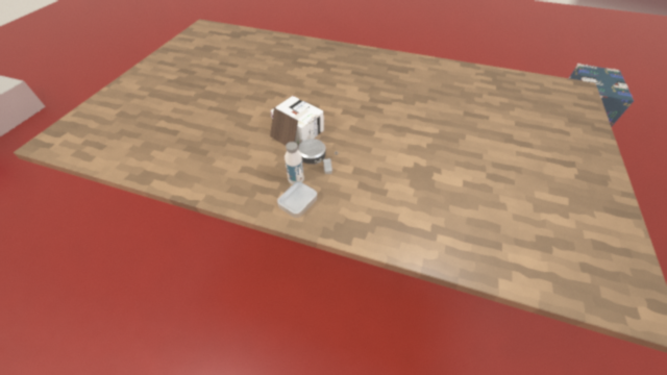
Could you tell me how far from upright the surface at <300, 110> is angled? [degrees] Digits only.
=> 90
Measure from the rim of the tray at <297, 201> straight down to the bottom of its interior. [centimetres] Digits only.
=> 1.6
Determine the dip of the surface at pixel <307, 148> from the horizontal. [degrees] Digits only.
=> 0
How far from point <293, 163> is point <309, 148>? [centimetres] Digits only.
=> 13.1
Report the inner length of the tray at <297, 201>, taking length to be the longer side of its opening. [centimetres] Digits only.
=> 8.4
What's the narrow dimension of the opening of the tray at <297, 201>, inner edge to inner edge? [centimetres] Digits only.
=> 6.7
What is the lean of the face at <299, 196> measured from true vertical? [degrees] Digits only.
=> 90
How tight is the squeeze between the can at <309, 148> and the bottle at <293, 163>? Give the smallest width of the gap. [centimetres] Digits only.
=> 4.1
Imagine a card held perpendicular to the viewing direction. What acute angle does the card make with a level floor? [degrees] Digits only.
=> 40
